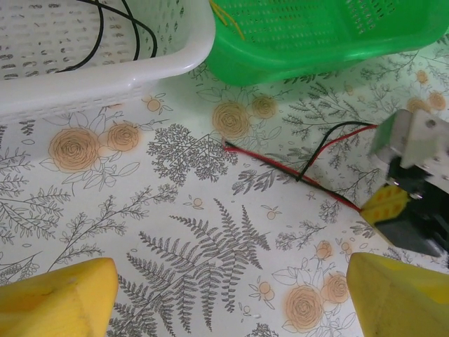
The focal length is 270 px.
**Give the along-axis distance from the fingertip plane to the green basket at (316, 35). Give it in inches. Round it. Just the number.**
12

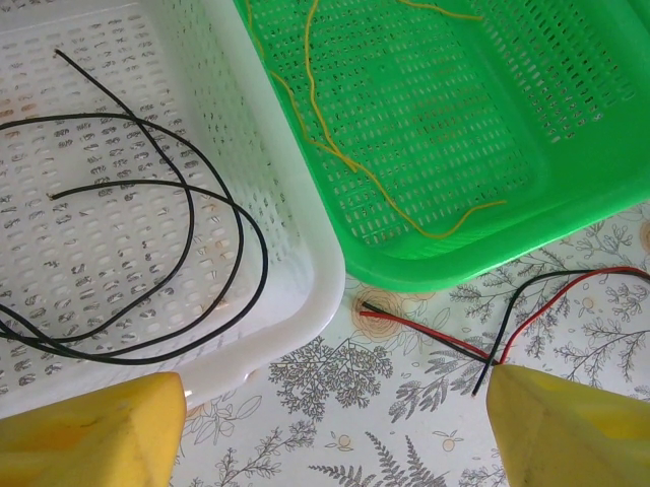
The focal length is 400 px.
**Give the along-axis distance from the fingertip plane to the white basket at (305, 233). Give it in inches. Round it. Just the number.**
4

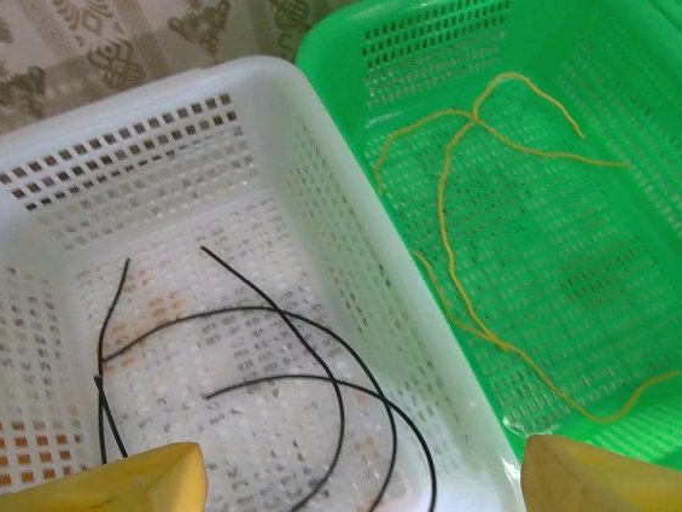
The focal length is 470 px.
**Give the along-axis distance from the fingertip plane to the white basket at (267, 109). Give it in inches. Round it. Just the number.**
11

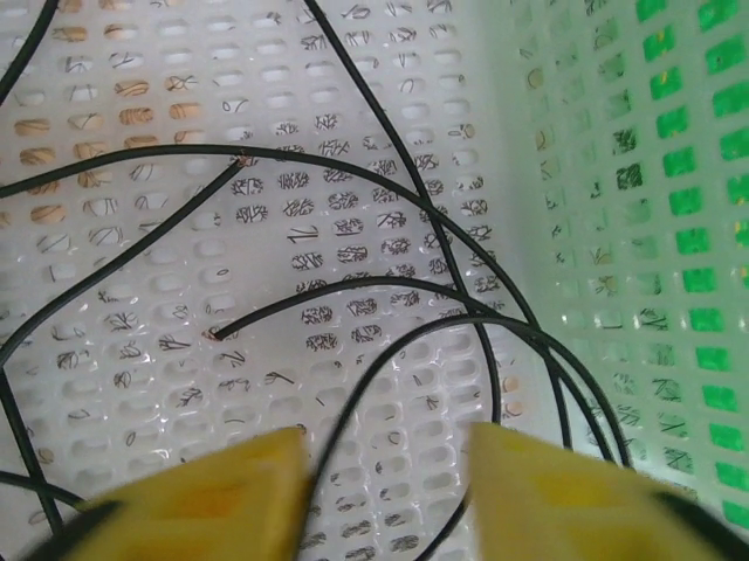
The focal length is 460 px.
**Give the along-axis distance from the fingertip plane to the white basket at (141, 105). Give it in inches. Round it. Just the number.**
4

